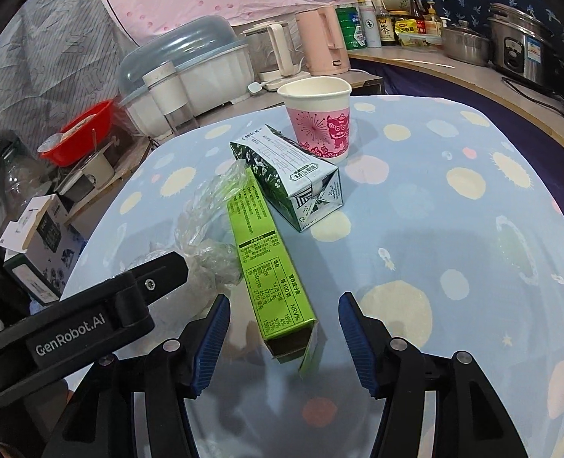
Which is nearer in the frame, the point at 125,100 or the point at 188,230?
the point at 188,230

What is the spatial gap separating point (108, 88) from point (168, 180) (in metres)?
0.667

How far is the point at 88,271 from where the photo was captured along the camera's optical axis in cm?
24.5

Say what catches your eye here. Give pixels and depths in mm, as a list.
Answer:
- counter (454, 221): 156 mm

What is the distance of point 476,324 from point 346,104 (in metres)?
0.200

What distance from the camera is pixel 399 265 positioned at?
0.486 ft

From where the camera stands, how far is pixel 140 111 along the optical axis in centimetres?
50.3

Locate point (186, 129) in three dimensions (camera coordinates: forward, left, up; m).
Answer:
(0.552, 0.252, 0.266)

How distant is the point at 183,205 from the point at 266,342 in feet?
0.695

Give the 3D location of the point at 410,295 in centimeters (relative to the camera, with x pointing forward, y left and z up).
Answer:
(13.2, -8.3, -4.2)

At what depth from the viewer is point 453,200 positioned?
0.169m

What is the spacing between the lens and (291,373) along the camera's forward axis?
0.122m

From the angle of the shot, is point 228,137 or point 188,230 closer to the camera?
point 188,230

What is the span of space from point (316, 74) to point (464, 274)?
73.8 cm

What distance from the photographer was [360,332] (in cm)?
8.3

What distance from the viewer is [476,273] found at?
0.408ft

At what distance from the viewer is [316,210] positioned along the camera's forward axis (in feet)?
0.607

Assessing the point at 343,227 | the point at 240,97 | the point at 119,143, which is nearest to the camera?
the point at 343,227
